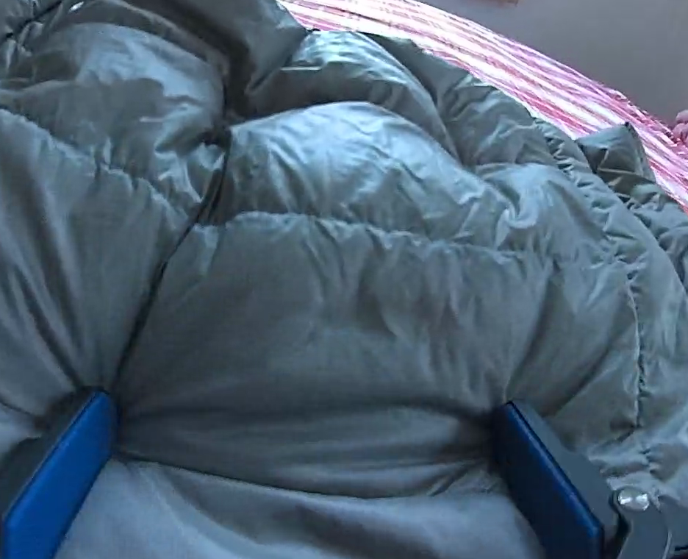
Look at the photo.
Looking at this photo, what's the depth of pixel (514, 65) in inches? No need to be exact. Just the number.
28
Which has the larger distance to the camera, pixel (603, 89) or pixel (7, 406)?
pixel (603, 89)
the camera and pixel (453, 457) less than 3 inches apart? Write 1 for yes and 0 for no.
0
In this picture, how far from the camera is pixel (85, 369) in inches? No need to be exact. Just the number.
3
